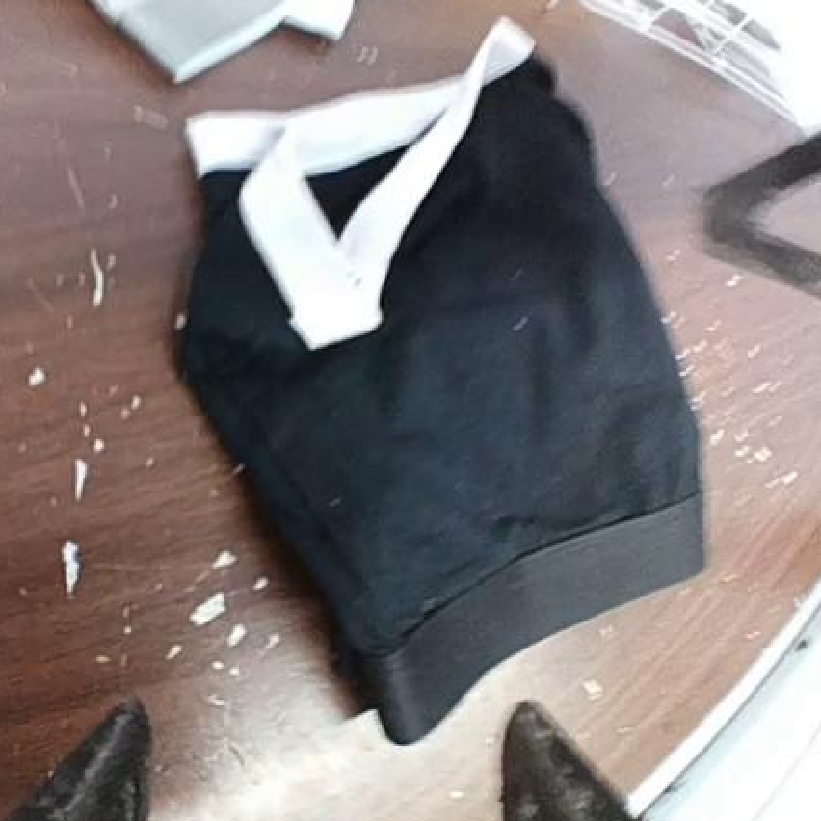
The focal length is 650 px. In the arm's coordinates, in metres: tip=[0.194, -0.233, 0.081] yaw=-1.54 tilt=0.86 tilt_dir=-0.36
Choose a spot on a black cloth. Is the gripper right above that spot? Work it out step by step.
Black cloth: pixel (475, 467)
Spot straight below the gripper: (214, 691)
Error right in the image: about 0.075 m
Error up in the image: about 0.064 m
Image right, in the arm's axes = (cos(yaw), sin(yaw)) = (cos(-1.54), sin(-1.54)) = (0.031, -1.000)
Image up, in the arm's axes = (-sin(yaw), cos(yaw)) = (1.000, 0.031)
Move = error right * image right + error up * image up = 0.075 * (0.031, -1.000) + 0.064 * (1.000, 0.031) = (0.066, -0.073) m
New position = tip + move = (0.194, -0.233) + (0.066, -0.073) = (0.260, -0.306) m
Distance to move = sqrt(0.066^2 + (-0.073)^2) = 0.098 m
Lined up (within 0.02 m)? 0.098 >= 0.02, so no
